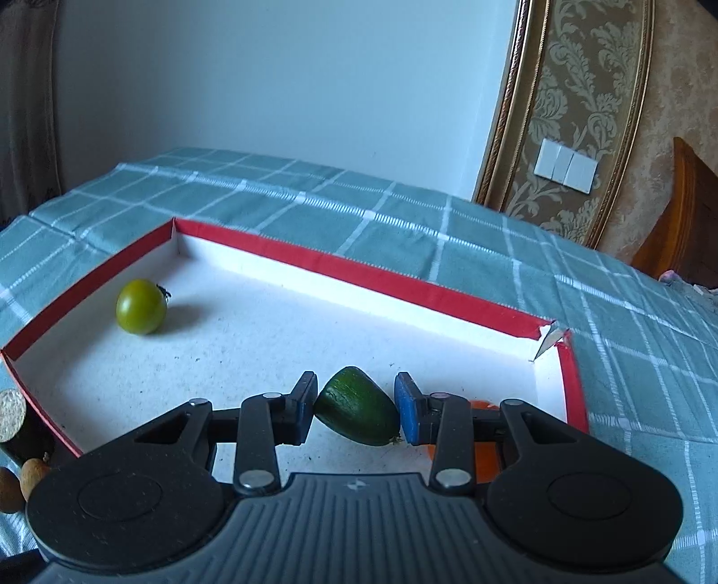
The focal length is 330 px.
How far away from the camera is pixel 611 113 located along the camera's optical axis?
1.742 ft

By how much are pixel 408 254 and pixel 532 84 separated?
1.803ft

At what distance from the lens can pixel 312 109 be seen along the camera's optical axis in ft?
2.179

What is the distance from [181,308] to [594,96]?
87.3cm

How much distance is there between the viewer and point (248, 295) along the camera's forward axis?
231 millimetres

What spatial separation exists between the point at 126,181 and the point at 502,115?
70.2 cm

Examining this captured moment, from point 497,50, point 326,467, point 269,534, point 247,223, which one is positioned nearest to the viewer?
point 269,534

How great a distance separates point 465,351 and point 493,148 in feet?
1.876

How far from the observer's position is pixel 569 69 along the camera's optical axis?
49.0 cm

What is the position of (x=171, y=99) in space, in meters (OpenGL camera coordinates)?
(-0.458, 0.496, -0.630)

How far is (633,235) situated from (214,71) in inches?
48.89

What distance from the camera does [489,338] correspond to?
22.1 cm

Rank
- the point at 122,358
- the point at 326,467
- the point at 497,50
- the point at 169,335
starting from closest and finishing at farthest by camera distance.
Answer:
the point at 326,467 < the point at 122,358 < the point at 169,335 < the point at 497,50

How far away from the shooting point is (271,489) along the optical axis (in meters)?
0.054

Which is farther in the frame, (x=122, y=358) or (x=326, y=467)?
(x=122, y=358)

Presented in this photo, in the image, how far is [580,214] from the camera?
2.271 ft

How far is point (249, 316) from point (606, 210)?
35.30 inches

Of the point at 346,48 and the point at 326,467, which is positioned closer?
the point at 326,467

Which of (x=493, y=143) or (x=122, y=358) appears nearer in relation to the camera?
(x=122, y=358)

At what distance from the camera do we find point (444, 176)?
29.22 inches

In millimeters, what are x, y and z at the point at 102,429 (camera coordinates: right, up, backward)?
(-134, -69, -130)

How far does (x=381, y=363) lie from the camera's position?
0.663 feet

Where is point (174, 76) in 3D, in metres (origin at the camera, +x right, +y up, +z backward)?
(-0.444, 0.545, -0.596)
